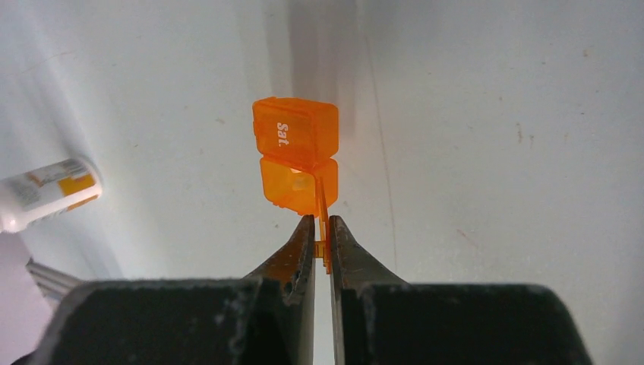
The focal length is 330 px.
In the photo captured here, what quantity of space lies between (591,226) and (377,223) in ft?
0.35

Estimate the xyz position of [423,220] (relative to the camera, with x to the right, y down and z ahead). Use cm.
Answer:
(5.8, 2.1, 19.1)

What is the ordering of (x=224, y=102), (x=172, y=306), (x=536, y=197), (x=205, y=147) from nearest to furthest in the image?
(x=172, y=306)
(x=536, y=197)
(x=224, y=102)
(x=205, y=147)

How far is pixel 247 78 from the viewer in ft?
0.69

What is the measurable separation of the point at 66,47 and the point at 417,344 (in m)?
0.38

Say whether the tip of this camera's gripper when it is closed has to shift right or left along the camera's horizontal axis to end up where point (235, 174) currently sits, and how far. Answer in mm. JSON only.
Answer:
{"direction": "left", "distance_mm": 68}

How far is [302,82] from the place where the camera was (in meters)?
0.19

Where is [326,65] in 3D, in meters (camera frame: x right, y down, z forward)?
(0.001, -0.066, 0.181)

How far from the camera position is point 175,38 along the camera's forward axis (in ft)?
0.74

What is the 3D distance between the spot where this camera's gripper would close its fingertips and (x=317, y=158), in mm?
29

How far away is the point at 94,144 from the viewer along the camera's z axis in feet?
1.08

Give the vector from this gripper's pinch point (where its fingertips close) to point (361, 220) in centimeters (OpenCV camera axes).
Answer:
(2.5, 0.7, 6.3)

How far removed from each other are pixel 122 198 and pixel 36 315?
513mm

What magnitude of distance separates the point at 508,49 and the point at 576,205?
3.10 inches

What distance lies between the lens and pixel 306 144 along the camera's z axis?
0.15 m

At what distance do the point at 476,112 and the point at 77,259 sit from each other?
0.57 m

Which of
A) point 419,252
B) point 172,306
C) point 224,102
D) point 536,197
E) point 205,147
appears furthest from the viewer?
point 205,147

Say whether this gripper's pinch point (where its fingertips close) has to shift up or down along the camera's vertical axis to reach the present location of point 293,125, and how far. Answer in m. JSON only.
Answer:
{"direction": "up", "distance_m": 0.044}

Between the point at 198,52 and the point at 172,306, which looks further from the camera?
the point at 198,52

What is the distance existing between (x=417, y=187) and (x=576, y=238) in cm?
7.9

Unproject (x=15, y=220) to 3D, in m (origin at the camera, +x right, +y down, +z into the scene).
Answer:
(-0.279, 0.033, 0.292)

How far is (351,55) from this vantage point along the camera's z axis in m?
0.17

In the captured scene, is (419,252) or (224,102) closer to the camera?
(419,252)

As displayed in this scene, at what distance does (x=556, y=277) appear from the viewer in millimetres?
168

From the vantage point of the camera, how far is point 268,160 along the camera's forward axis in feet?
0.56

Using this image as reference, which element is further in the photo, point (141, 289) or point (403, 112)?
point (403, 112)

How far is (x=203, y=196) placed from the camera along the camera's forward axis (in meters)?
0.28
